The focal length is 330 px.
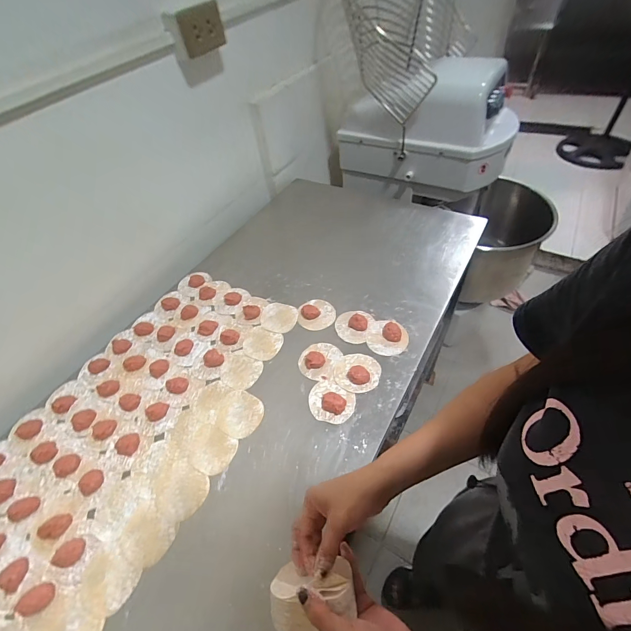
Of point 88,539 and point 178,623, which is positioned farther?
point 88,539

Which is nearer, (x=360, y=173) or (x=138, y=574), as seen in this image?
(x=138, y=574)

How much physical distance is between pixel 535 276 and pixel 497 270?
758 mm

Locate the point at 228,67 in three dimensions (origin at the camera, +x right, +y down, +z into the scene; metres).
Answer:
(-0.203, -0.579, 0.767)

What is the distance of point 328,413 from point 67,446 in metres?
0.46

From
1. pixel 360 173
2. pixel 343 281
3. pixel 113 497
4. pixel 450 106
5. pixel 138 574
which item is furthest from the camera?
pixel 360 173

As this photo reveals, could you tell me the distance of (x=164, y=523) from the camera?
0.48 metres

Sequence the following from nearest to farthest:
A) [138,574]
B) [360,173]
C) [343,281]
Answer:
[138,574] < [343,281] < [360,173]

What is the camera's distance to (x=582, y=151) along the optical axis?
82.68 inches

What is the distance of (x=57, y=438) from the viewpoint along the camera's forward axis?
58.5 centimetres

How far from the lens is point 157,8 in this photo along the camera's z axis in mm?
604

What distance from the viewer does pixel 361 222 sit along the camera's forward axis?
3.062 feet

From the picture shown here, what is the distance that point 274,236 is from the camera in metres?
0.92

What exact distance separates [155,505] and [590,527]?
1.770ft

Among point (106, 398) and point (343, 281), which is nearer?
point (106, 398)

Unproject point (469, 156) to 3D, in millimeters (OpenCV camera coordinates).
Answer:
(440, -453, 937)

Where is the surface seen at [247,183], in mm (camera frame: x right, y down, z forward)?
(-227, -443, 1099)

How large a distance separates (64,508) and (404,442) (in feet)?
1.74

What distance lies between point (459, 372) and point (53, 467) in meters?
1.41

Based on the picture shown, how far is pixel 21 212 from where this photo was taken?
77.8 cm

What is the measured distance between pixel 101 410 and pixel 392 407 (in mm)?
532

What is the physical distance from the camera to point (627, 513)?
0.16 metres

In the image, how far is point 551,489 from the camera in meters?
0.19
